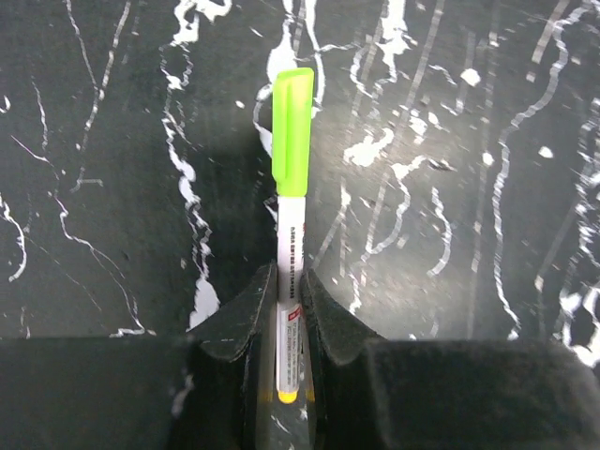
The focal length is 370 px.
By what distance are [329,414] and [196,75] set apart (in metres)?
0.139

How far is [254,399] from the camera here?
7.3 cm

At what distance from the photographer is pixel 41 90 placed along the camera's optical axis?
5.92 inches

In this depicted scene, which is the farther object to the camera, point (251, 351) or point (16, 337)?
point (16, 337)

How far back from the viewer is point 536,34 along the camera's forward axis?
0.507 ft

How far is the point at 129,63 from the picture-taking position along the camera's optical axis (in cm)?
15.0

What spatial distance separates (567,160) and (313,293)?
139mm

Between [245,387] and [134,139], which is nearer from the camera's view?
[245,387]

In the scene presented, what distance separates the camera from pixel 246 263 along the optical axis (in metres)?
0.166

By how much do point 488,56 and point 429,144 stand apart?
4.4cm

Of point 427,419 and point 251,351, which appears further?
point 251,351

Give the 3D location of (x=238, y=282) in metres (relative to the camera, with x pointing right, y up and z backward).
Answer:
(-0.025, -0.025, -0.167)

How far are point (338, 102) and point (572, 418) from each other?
0.144m

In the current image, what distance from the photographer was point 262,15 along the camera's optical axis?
149 mm

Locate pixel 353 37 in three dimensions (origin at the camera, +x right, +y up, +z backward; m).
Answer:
(0.025, 0.079, -0.152)

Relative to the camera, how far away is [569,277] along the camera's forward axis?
173 millimetres

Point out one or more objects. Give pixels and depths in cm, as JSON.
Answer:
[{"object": "green-capped pen", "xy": [290, 234], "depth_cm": 12.8}]

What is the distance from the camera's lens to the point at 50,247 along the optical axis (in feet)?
0.528
